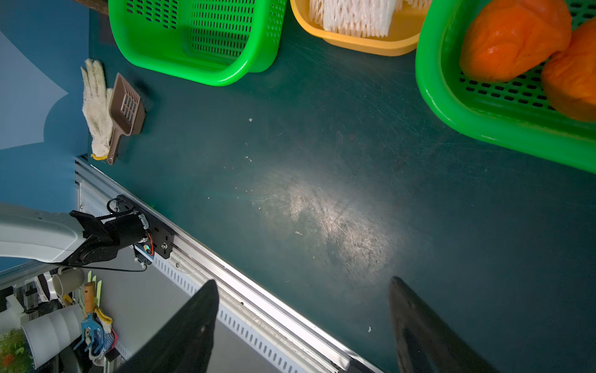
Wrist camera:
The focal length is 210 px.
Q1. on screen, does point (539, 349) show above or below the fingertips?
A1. below

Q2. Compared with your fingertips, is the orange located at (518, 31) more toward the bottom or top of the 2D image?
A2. top

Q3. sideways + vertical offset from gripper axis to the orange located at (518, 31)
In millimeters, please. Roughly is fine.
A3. right 165, up 108

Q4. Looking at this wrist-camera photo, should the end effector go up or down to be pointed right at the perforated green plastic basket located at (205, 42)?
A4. up

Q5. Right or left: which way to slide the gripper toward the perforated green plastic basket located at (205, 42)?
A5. left

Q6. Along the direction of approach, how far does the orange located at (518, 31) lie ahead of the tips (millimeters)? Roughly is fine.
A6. 125

